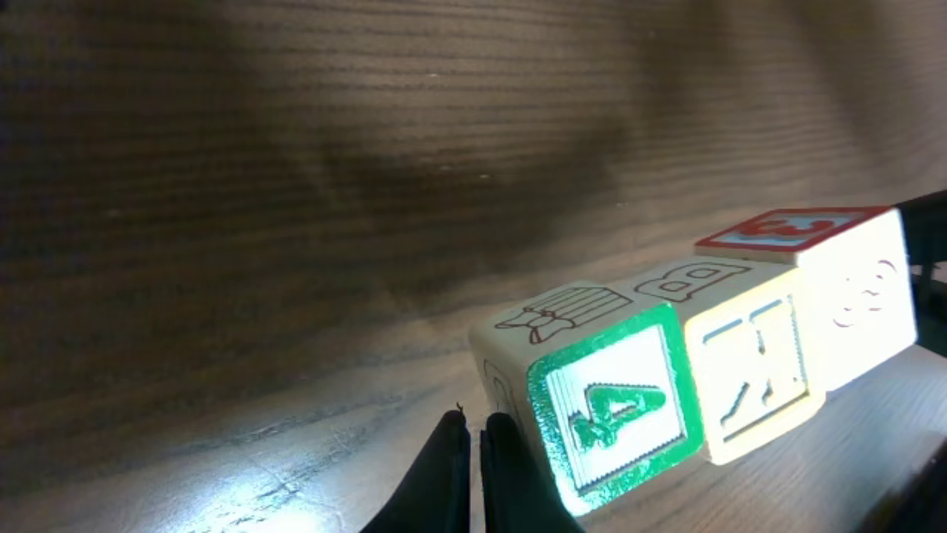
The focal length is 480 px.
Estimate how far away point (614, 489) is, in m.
0.080
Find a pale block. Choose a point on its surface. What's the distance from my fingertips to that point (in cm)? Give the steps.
Where the fingertips would meet: pixel (472, 438), depth: about 9.5 cm
Pale block: pixel (844, 242), depth: about 10.3 cm
Ahead = object depth - fingertip depth = 10.3 - 9.5 = 0.8 cm
Right of the fingertips: about 8.1 cm
Down from the fingertips: about -3.9 cm
Straight-line distance = sqrt(ahead^2 + right^2 + down^2) = sqrt(0.8^2 + 8.1^2 + (-3.9)^2) = 9.0 cm
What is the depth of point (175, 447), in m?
0.102
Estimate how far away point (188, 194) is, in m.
0.103
